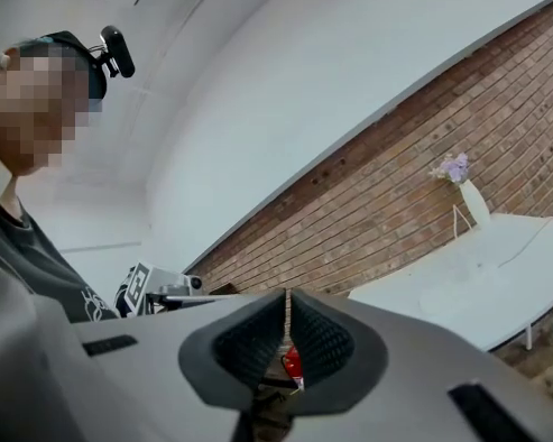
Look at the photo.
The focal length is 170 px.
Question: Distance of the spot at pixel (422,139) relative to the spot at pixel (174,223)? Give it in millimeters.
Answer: 2269 millimeters

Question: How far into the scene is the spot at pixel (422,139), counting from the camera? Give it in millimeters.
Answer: Roughly 594 millimeters.

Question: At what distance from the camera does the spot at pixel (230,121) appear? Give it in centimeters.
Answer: It's about 115.0 centimeters away.

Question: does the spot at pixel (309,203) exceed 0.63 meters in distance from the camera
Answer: yes

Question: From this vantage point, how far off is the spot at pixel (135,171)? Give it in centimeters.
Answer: About 227.0 centimeters from the camera.

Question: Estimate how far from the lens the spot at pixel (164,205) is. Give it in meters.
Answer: Maybe 1.994 meters.

